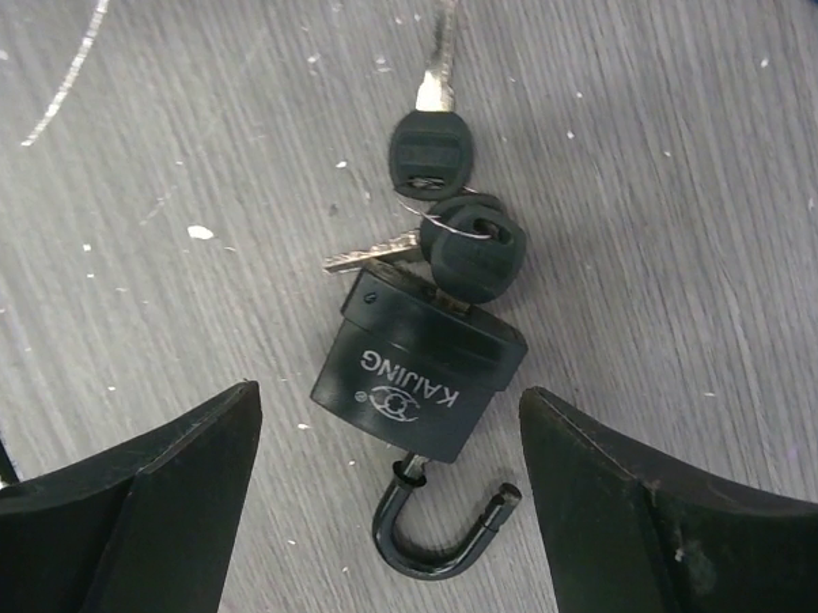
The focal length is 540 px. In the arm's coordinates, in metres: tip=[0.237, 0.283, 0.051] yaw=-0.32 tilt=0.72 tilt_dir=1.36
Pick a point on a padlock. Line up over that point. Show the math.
Padlock: pixel (417, 374)
Spot straight below the gripper: (393, 384)
Error right in the image ≈ 0.007 m
Error up in the image ≈ 0.003 m
Image right, in the arm's axes = (cos(yaw), sin(yaw)) = (cos(-0.32), sin(-0.32)) = (0.949, -0.315)
Image up, in the arm's axes = (-sin(yaw), cos(yaw)) = (0.315, 0.949)
Move = error right * image right + error up * image up = 0.007 * (0.949, -0.315) + 0.003 * (0.315, 0.949) = (0.008, 0.001) m
Target = tip + move = (0.237, 0.283) + (0.008, 0.001) = (0.245, 0.284) m
Distance to move = sqrt(0.008^2 + 0.001^2) = 0.008 m
Lined up already (within 0.02 m)? 0.008 < 0.02, so yes
